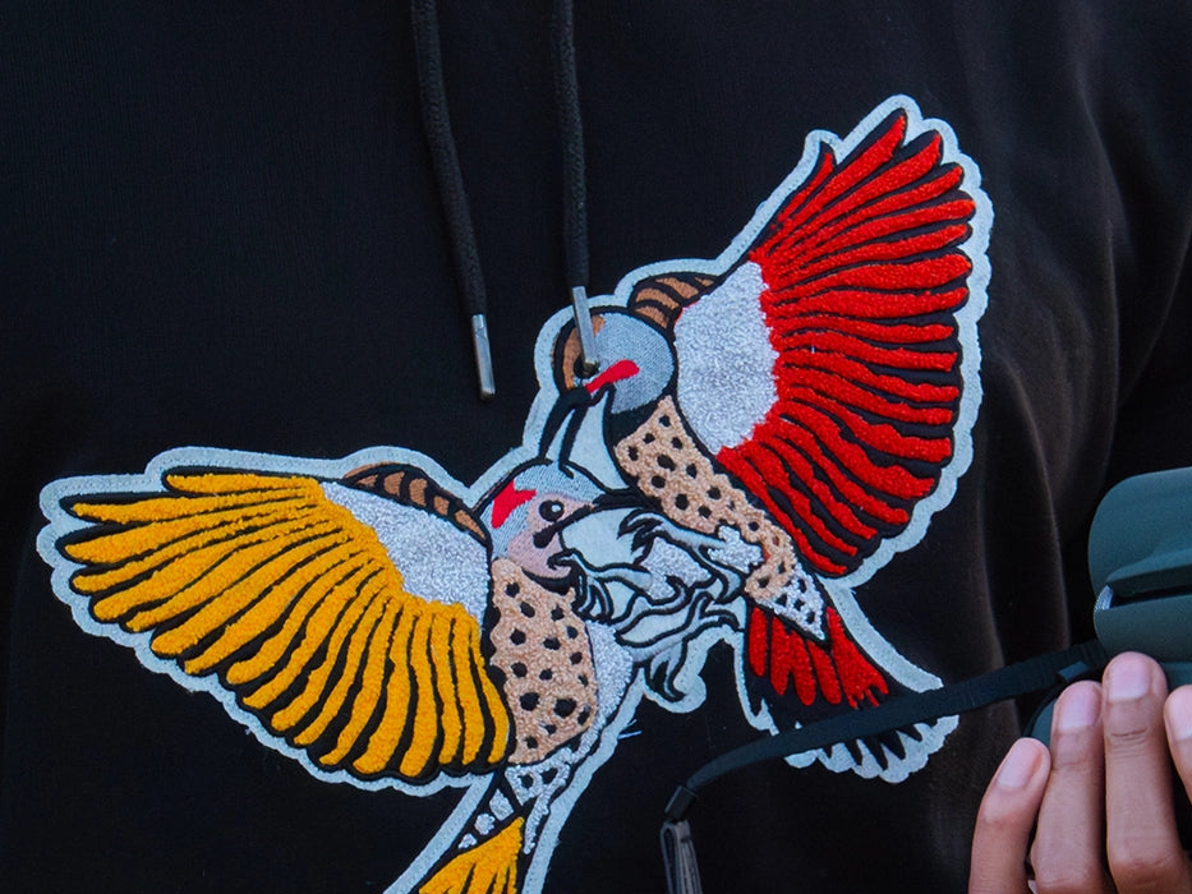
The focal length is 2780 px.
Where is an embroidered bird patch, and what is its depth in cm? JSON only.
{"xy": [588, 538], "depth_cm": 80.9}
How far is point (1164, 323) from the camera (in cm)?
94.1
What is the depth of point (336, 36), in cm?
81.2
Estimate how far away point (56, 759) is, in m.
0.77
